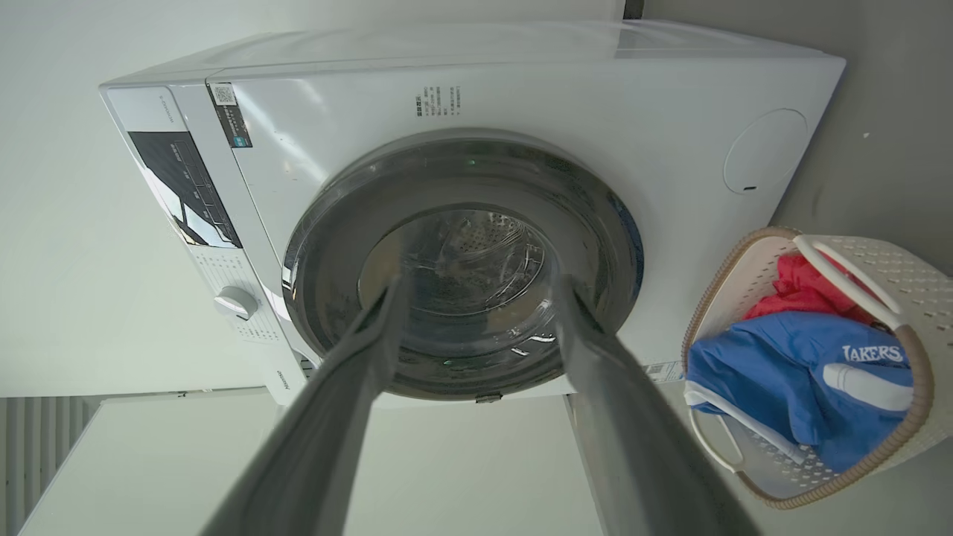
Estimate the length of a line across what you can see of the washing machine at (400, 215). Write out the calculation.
Physical size ~ 81.4 cm
Edge pixels: (173, 227), (780, 197)
Size in the image = sqrt((780 - 173)**2 + (227 - 197)**2) = 608 px
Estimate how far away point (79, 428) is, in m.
1.530
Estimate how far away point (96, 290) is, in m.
1.203
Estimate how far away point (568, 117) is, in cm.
40.1
